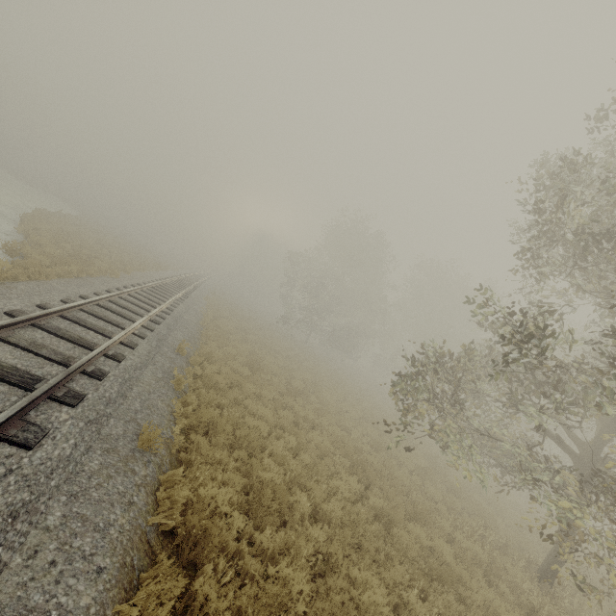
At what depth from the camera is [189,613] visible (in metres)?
3.71

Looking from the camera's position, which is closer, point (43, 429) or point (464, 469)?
point (43, 429)

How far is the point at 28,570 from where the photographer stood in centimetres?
291

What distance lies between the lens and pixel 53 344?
659cm

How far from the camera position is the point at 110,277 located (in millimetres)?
16188

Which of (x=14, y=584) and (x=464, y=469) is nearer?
(x=14, y=584)

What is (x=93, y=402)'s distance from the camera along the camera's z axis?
18.1 feet

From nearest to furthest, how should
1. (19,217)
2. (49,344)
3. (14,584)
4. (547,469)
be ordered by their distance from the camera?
(14,584) < (49,344) < (547,469) < (19,217)

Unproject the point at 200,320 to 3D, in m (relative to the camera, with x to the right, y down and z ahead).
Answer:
(-6.66, 0.75, 19.12)

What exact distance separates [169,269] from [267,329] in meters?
15.9

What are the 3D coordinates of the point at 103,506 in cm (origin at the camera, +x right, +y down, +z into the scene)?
(-260, 253, 392)

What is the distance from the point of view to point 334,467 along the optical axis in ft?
31.9

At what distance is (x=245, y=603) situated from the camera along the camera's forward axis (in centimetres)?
378

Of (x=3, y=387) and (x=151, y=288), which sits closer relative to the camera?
(x=3, y=387)

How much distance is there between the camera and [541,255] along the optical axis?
809cm

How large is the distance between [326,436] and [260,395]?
301 centimetres

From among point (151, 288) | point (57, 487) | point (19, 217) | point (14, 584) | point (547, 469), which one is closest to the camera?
point (14, 584)
